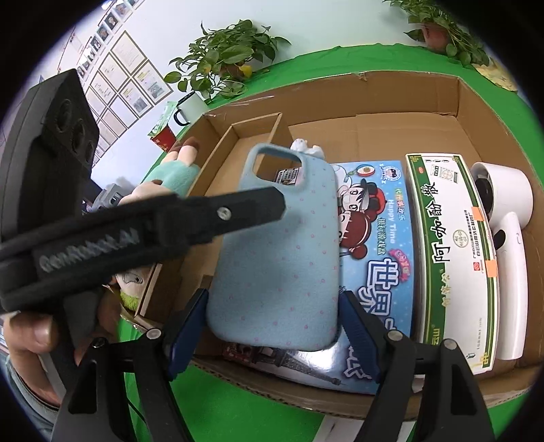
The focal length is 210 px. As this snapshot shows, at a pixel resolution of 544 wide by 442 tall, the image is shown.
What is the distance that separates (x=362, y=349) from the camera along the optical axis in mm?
77

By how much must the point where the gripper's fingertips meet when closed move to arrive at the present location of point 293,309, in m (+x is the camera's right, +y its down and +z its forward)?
(0.009, 0.005, -0.019)

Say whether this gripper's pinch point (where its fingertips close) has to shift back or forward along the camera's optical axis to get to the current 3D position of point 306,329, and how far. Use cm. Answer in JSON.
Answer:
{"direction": "back", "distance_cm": 2.4}

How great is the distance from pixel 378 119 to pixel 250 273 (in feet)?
0.903

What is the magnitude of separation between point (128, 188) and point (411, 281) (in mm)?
2946

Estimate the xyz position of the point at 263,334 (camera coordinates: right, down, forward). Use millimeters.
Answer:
(-6, 53, 103)

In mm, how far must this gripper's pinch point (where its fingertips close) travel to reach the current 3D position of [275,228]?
42

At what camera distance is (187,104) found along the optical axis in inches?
19.47

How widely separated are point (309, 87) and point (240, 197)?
0.261 metres

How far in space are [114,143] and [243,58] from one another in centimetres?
178.3

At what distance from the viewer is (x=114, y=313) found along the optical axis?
91mm

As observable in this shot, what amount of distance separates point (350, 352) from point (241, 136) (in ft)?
0.905

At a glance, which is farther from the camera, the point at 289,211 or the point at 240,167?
the point at 240,167

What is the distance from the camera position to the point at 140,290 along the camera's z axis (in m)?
0.170

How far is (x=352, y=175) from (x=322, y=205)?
48 millimetres

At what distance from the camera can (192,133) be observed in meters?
0.319

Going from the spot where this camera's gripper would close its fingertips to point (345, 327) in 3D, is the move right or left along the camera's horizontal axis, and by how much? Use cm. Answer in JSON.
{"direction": "right", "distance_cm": 3.7}

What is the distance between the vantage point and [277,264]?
12.4 cm

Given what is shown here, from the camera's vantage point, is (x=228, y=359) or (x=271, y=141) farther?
(x=271, y=141)

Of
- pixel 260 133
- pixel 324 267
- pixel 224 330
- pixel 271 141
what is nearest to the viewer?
pixel 224 330

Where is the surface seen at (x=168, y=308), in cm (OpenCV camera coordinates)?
(-10.0, 6.8, 17.0)

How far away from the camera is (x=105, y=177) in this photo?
6.784 ft

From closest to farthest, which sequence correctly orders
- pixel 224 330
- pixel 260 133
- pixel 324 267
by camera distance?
pixel 224 330
pixel 324 267
pixel 260 133

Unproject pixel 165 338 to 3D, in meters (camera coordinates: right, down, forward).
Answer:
(-0.045, 0.042, 0.070)

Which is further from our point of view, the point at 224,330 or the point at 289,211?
the point at 289,211

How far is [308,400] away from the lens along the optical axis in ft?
0.249

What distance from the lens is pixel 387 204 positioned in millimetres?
140
